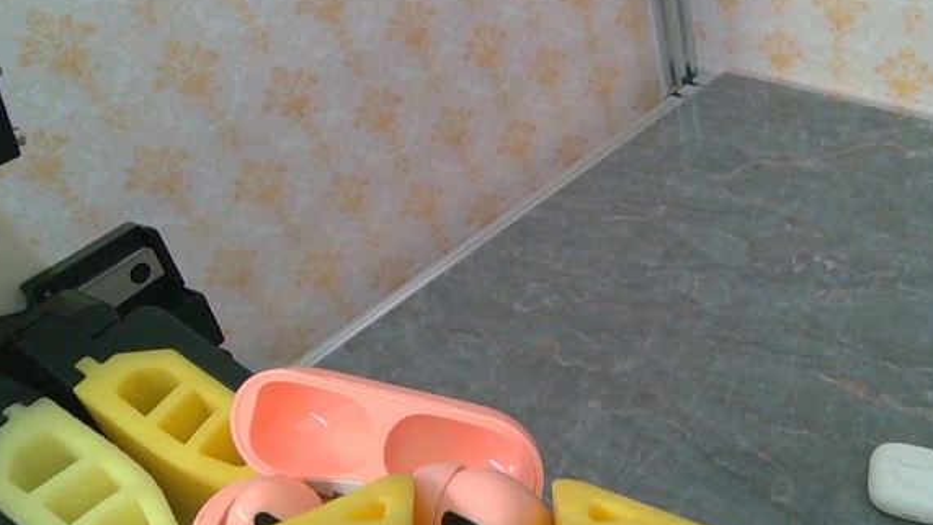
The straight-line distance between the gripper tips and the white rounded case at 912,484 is 38.5 centimetres.
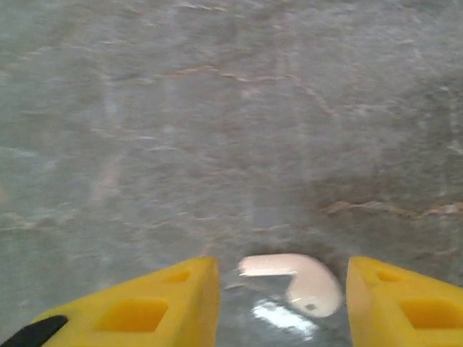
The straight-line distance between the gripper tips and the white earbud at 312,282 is 2.6 centimetres.
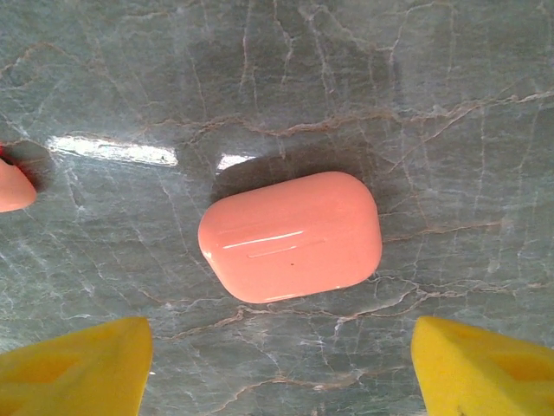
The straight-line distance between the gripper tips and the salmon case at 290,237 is 2.8 centimetres.
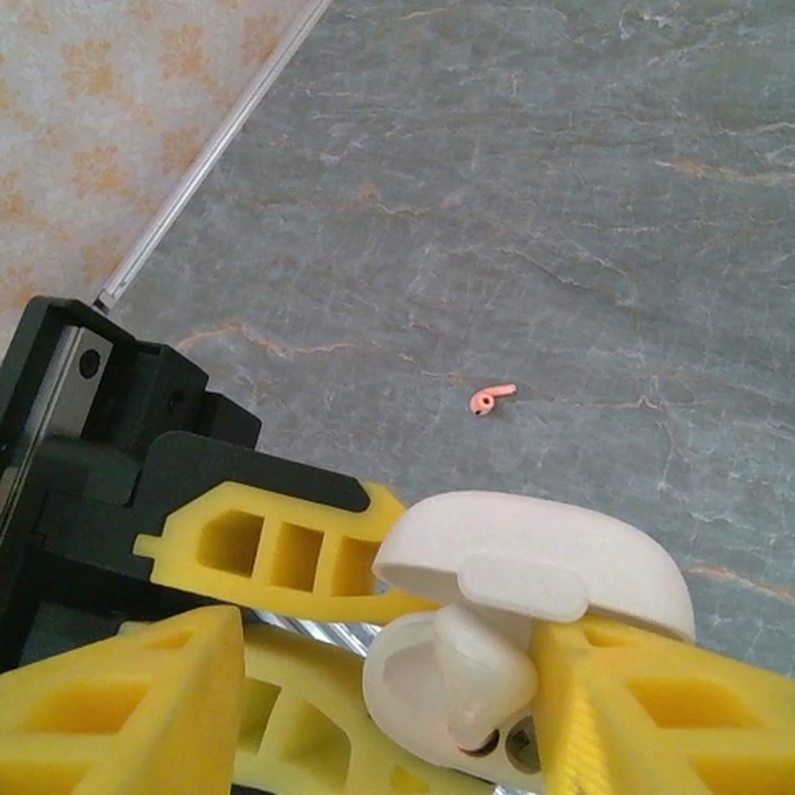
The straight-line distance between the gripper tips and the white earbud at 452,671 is 1.1 centimetres.
